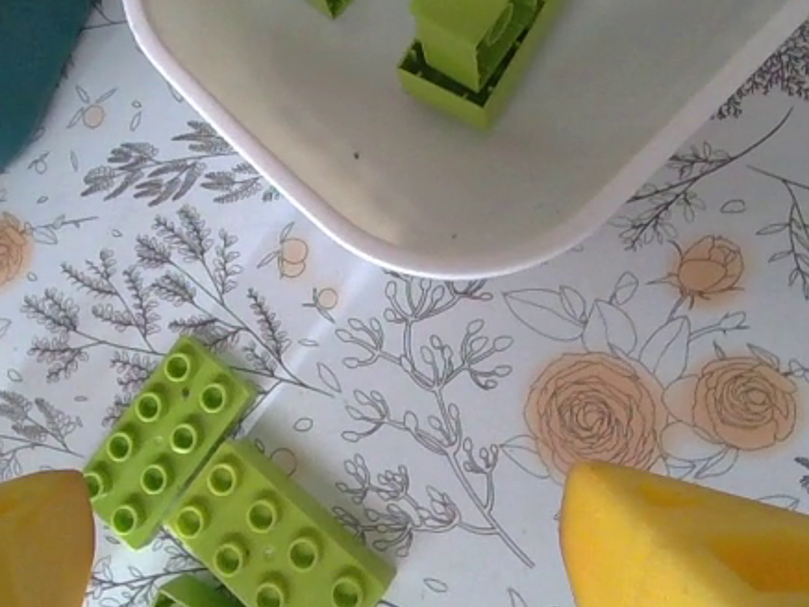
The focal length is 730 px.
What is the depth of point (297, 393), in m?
0.237
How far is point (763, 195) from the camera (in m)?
0.215
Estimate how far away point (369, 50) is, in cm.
25.3
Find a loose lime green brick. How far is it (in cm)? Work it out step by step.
Pixel: (167, 433)
Edge pixels: (104, 521), (223, 361)
Apparent span = sqrt((223 - 104)**2 + (521 - 361)**2) = 199 px
True span ~ 6.5 cm
Depth = focal length * true span / apparent span = 730 * 6.5 / 199 = 23.8 cm
